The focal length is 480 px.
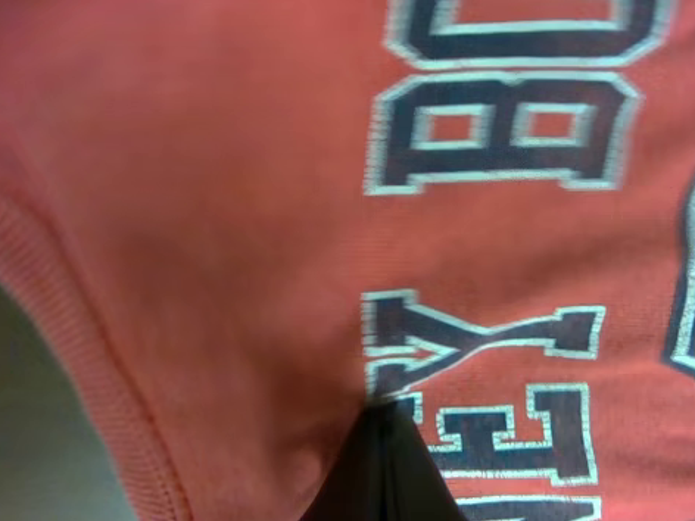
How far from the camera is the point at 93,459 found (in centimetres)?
10.6

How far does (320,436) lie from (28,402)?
0.203 feet

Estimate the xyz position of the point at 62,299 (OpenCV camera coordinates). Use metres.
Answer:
(-0.056, 0.008, 0.100)

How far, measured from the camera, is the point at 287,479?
102 mm

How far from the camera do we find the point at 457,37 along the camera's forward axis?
86mm

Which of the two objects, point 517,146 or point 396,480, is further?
point 517,146

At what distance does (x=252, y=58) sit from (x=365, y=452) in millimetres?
71

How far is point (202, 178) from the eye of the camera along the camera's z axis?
9.4 centimetres

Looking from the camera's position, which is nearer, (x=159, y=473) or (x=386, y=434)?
(x=386, y=434)

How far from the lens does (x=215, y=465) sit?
102 mm

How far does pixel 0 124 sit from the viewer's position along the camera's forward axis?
95mm

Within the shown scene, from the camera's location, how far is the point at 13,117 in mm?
94

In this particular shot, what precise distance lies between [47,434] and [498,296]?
0.099 meters

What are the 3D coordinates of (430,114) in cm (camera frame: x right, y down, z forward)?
(1.6, -2.7, 8.8)

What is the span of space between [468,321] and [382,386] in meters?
0.022

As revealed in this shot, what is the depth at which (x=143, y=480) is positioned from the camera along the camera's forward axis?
0.104 metres

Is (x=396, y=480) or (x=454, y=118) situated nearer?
(x=396, y=480)

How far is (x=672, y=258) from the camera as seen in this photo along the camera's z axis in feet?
0.291

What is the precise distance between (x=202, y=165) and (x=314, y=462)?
64mm

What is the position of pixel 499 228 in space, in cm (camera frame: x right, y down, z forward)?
(3.0, -0.6, 9.1)
